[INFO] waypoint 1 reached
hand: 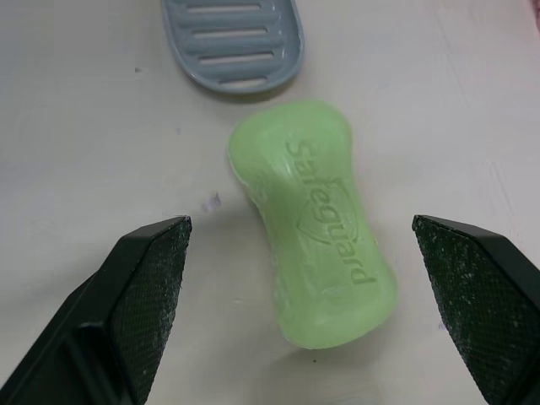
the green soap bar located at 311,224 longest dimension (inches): 3.6
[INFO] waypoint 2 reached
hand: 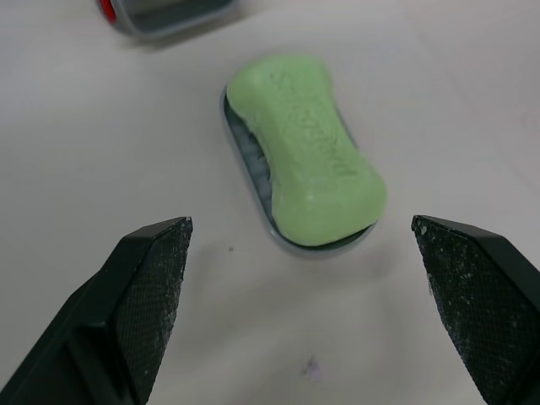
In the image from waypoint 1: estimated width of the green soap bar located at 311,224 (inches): 1.5
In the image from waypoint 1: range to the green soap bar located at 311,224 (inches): 4.7
